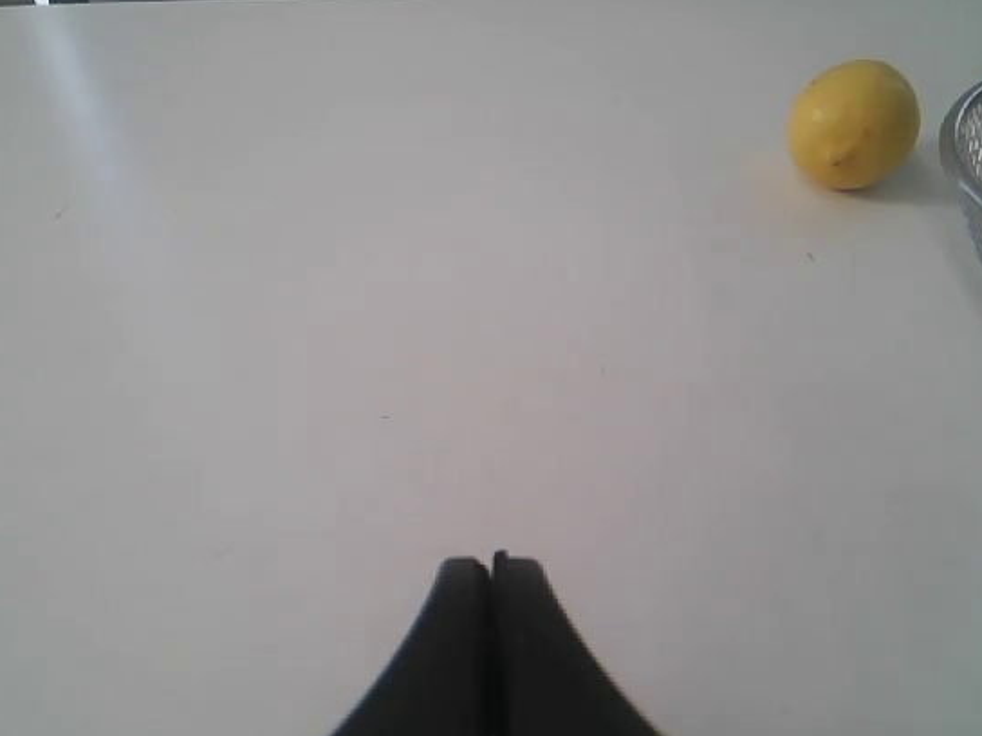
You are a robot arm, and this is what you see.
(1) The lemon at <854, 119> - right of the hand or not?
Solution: yes
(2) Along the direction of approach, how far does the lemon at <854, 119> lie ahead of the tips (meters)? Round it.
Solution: 0.29 m
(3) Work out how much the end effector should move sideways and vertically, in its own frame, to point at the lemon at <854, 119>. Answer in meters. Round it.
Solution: right by 0.16 m; up by 0.04 m
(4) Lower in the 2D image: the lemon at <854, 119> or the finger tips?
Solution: the finger tips
